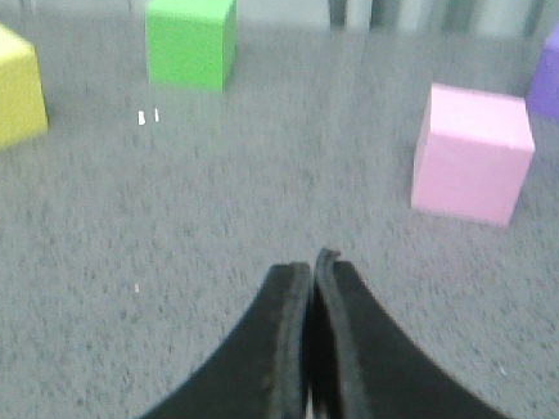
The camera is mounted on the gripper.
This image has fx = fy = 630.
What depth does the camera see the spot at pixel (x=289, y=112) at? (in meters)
0.496 meters
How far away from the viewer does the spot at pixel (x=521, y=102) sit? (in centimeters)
40.7 centimeters
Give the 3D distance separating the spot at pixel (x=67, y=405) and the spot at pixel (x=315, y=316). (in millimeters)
210 millimeters
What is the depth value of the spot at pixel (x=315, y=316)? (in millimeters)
112 millimeters
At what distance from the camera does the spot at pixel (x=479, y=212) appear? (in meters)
0.399 meters
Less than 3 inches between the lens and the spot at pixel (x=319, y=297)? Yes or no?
no
